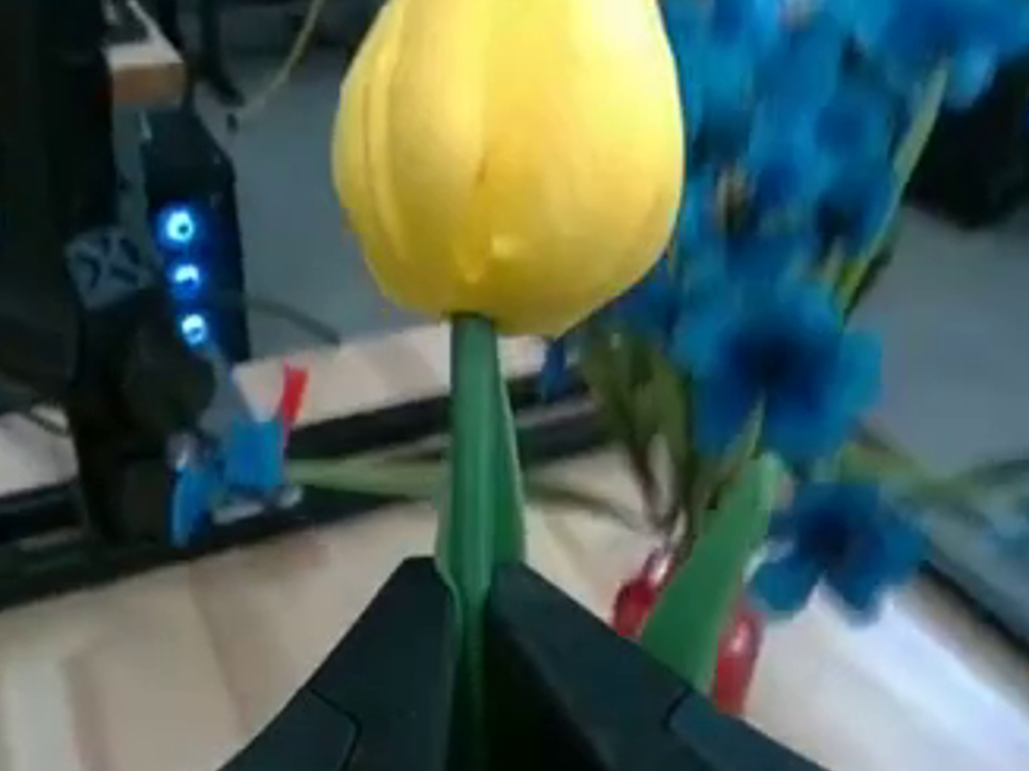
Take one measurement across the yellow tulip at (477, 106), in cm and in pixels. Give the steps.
Physical span ≈ 3.7 cm
Opposite edges: (341, 106), (678, 106)
Span in the image = 678 - 341 = 337 px
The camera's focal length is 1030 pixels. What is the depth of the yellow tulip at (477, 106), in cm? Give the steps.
Depth = focal length * physical span / span in the image = 1030 * 3.7 / 337 = 11.3 cm
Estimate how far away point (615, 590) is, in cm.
52.5
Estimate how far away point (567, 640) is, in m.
0.085
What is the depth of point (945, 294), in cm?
257.5
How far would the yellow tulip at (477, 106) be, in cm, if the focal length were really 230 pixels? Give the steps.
Depth = focal length * physical span / span in the image = 230 * 3.7 / 337 = 2.5 cm
